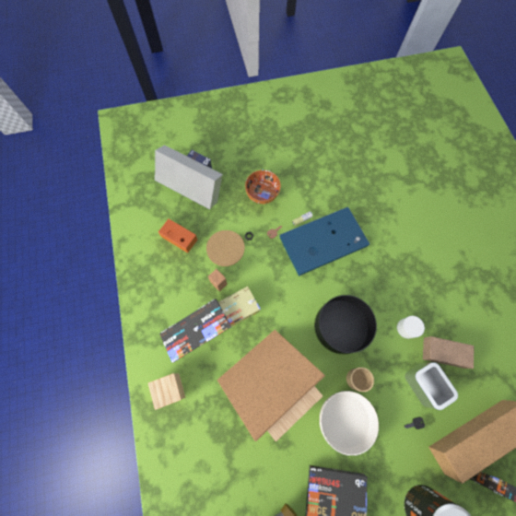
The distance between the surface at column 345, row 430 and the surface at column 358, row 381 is 100 mm.
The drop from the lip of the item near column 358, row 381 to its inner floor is 34 mm.
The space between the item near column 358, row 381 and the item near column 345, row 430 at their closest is 6 mm.
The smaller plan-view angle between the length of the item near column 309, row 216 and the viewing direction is 58 degrees.
